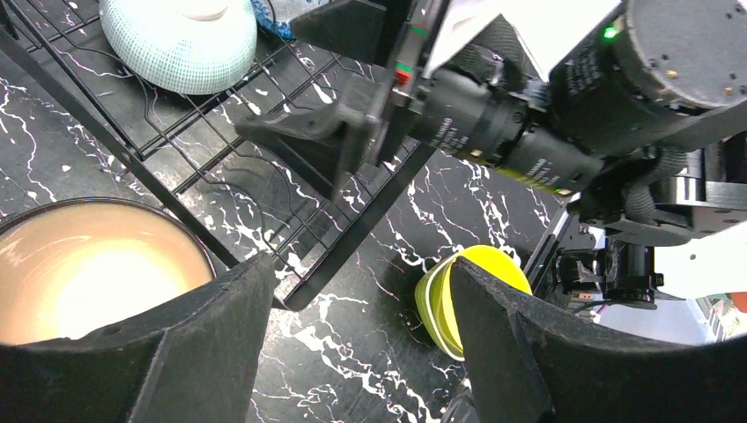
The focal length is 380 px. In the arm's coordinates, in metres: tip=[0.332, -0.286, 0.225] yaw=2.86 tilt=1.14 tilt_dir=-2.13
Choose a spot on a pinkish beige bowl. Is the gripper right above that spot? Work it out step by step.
Pinkish beige bowl: pixel (89, 264)
Spot straight below the gripper: (234, 273)
Offset right in the image: about -0.098 m
Offset up in the image: about 0.002 m
Image right, in the arm's axes = (cos(yaw), sin(yaw)) = (cos(2.86), sin(2.86)) = (-0.961, 0.278)
Image up, in the arm's axes = (-sin(yaw), cos(yaw)) = (-0.278, -0.961)
Move = offset right * image right + offset up * image up = -0.098 * (-0.961, 0.278) + 0.002 * (-0.278, -0.961) = (0.094, -0.029) m
Goal = tip + move = (0.332, -0.286) + (0.094, -0.029) = (0.426, -0.315) m
Length of the move = sqrt(0.094^2 + (-0.029)^2) = 0.098 m
Lined up (within 0.02 m)? 0.098 >= 0.02, so no
